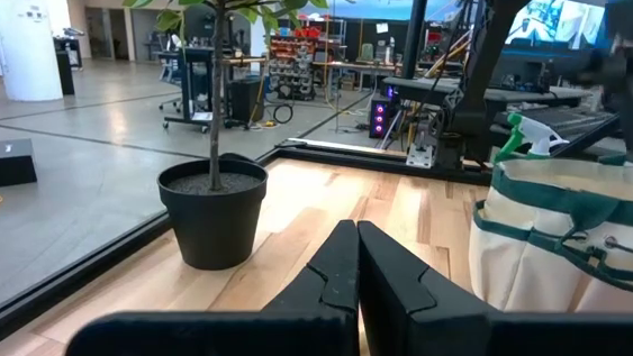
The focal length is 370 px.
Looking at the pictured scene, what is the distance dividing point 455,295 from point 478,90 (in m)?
0.64

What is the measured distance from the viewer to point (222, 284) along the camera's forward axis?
15.08 inches

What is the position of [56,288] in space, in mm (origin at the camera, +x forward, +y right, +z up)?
(354, -251, -106)

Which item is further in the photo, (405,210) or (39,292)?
(405,210)

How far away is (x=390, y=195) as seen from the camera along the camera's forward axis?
58.2cm

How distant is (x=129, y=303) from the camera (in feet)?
1.15

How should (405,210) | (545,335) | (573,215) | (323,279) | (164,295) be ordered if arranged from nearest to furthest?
1. (545,335)
2. (323,279)
3. (573,215)
4. (164,295)
5. (405,210)

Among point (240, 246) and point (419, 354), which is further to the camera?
point (240, 246)

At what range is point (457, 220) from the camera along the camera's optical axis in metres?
0.51

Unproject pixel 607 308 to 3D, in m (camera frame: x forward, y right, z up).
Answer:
(0.256, 0.209, -0.094)

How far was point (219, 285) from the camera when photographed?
1.251ft

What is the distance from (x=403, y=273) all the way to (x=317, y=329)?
0.04 m

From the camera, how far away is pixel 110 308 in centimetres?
34.6

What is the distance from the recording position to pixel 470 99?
0.63 m

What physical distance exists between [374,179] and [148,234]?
1.218 feet

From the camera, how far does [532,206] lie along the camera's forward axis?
275 mm

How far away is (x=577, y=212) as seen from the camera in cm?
25.4

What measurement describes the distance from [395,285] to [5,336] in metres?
0.39

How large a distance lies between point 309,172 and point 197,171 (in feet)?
0.84

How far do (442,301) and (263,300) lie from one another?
0.33 meters

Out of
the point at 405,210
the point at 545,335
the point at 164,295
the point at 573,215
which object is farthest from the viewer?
the point at 405,210

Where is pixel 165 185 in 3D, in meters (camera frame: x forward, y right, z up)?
(0.421, -0.173, -0.009)

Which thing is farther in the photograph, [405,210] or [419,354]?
[405,210]
